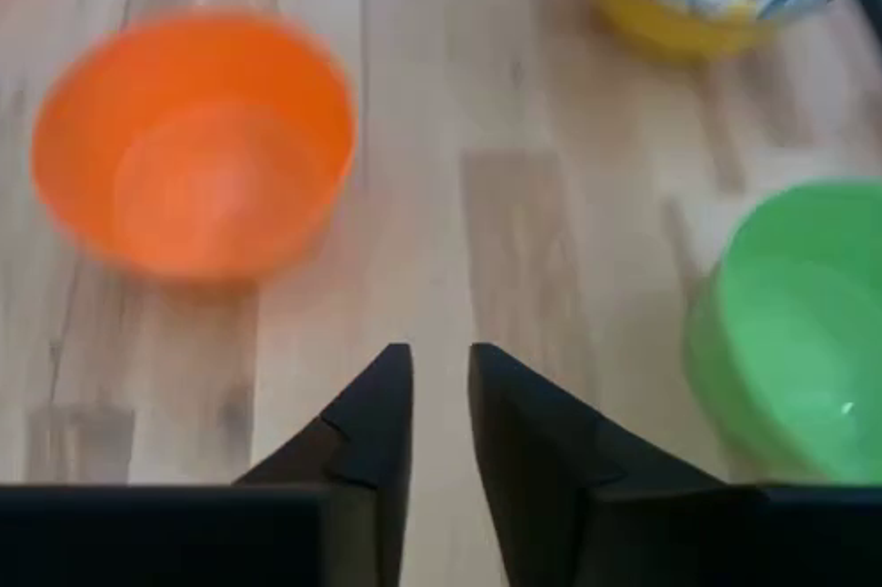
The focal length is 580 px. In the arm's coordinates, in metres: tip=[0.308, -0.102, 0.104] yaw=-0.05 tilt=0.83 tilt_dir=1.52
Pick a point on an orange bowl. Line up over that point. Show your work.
Orange bowl: pixel (196, 140)
Going straight down, the gripper lands at: (418, 469)
Error right in the picture: about -0.098 m
Error up in the picture: about 0.139 m
Picture right, in the arm's axes = (cos(yaw), sin(yaw)) = (cos(-0.05), sin(-0.05)) = (0.999, -0.050)
Picture up, in the arm's axes = (-sin(yaw), cos(yaw)) = (0.050, 0.999)
Move = error right * picture right + error up * picture up = -0.098 * (0.999, -0.050) + 0.139 * (0.050, 0.999) = (-0.091, 0.144) m
New position = tip + move = (0.308, -0.102) + (-0.091, 0.144) = (0.217, 0.042) m
Distance to move = sqrt((-0.091)^2 + 0.144^2) = 0.170 m
Lined up already (within 0.02 m)? 0.170 >= 0.02, so no
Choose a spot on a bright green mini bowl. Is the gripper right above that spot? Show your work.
Bright green mini bowl: pixel (822, 314)
Going straight down, the gripper lands at: (418, 469)
Error right in the picture: about 0.170 m
Error up in the picture: about 0.062 m
Picture right, in the arm's axes = (cos(yaw), sin(yaw)) = (cos(-0.05), sin(-0.05)) = (0.999, -0.050)
Picture up, in the arm's axes = (-sin(yaw), cos(yaw)) = (0.050, 0.999)
Move = error right * picture right + error up * picture up = 0.170 * (0.999, -0.050) + 0.062 * (0.050, 0.999) = (0.173, 0.053) m
New position = tip + move = (0.308, -0.102) + (0.173, 0.053) = (0.481, -0.049) m
Distance to move = sqrt(0.173^2 + 0.053^2) = 0.181 m
Lined up (within 0.02 m)? 0.181 >= 0.02, so no
